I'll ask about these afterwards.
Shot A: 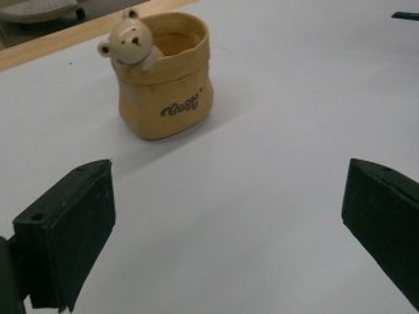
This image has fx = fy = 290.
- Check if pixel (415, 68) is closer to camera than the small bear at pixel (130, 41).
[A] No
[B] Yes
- [A]
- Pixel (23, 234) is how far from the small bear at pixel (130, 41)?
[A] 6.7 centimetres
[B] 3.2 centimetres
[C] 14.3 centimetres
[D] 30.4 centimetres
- [C]
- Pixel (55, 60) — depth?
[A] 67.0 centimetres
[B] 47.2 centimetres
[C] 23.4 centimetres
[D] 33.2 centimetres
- [D]
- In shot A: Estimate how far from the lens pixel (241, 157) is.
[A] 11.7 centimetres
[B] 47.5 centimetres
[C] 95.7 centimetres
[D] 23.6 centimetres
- [D]
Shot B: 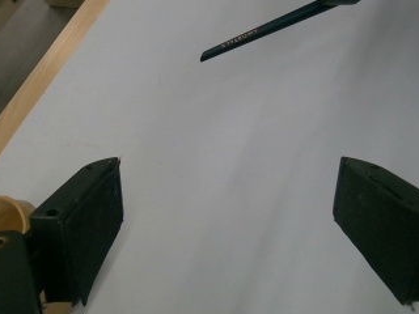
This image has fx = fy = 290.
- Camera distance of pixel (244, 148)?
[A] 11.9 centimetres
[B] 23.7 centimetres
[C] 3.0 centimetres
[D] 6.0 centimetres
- [B]
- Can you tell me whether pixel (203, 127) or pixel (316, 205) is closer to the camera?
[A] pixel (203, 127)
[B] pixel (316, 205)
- [B]
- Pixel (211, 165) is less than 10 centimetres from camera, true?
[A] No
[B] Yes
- [A]
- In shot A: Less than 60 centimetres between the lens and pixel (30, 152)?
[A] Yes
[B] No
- [A]
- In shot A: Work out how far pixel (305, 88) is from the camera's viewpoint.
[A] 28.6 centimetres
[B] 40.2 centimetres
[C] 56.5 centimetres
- [A]
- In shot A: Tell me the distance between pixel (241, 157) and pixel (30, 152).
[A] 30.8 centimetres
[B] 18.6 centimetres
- [B]
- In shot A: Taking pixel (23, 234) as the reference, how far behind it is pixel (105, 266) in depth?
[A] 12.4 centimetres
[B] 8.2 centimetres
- [A]
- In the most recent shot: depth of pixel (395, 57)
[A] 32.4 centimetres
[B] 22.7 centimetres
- [B]
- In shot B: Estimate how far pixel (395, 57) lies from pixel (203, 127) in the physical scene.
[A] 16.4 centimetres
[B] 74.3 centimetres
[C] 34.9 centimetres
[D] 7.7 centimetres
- [A]
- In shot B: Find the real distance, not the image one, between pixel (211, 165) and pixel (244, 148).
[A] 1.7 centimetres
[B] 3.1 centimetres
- [B]
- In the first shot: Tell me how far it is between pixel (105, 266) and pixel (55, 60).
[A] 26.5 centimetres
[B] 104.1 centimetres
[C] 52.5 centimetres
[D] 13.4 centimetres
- [A]
